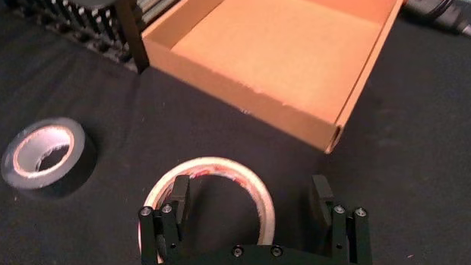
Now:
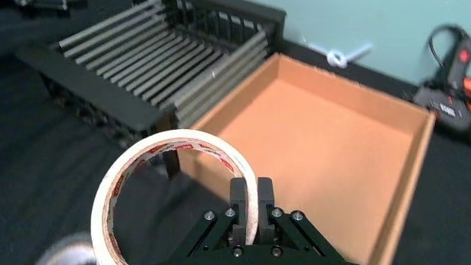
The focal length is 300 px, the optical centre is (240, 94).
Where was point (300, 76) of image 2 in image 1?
out of view
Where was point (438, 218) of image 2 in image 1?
[399, 90]
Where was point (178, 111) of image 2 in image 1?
[139, 0]
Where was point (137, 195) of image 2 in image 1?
[108, 89]
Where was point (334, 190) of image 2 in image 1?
[302, 73]
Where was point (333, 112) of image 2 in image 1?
[304, 7]
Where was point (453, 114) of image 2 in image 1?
out of view
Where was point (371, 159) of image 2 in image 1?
[339, 46]
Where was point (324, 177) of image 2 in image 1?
[293, 63]
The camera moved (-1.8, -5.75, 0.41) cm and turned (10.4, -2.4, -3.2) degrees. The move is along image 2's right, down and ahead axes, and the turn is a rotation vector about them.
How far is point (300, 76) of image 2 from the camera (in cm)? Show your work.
Match in image 1: out of view, so can't triangulate
Estimated depth: about 40.6 cm
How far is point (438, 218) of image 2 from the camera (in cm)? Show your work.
Match in image 1: (399, 90)
Lens distortion: small
With the camera's turn undone = (399, 90) rotated by (-10.4, 2.4, 3.2) degrees = (417, 155)
Disparity in y = 155 - 218 = -63 px
Pixels from centre = 155 - 94 = 61 px
Depth = (focal length * move down - pixels from centre * move ahead) / disparity = (300 * (-5.75) - 61 * 0.41) / (-63) = (-1725 - 25.01) / (-63) = -1750.01 / (-63) = 27.8 cm
